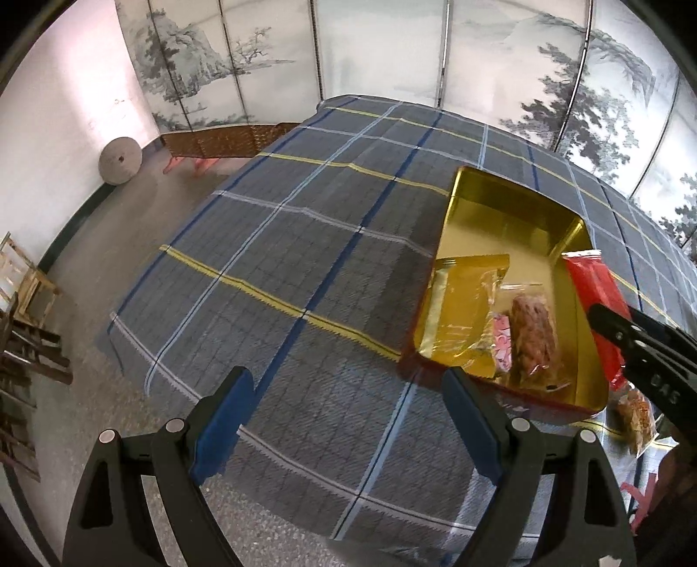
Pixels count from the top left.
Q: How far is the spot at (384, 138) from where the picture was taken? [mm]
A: 387 mm
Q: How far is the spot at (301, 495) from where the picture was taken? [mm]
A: 145 mm
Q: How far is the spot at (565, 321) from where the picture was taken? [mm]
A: 206 mm
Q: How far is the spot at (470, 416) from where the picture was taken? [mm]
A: 78 mm
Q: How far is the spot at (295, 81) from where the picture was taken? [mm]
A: 889 mm
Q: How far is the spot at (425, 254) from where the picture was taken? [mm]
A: 251 mm
